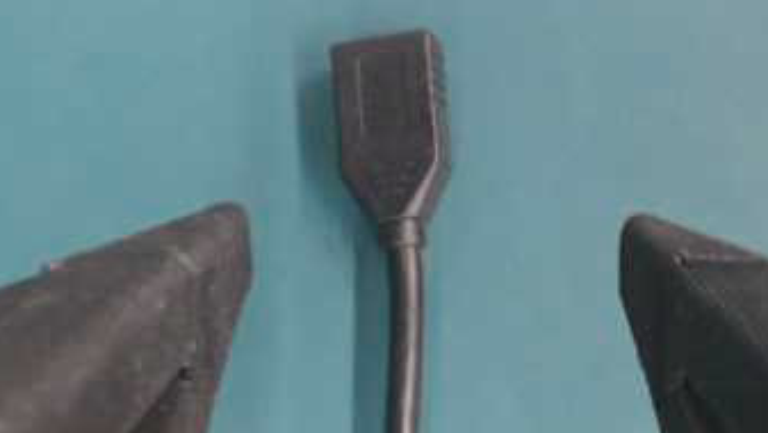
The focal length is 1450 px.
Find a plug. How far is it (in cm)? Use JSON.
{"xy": [386, 76], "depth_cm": 23.4}
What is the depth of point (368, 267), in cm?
24.9
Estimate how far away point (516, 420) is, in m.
0.242
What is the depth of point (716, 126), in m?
0.254
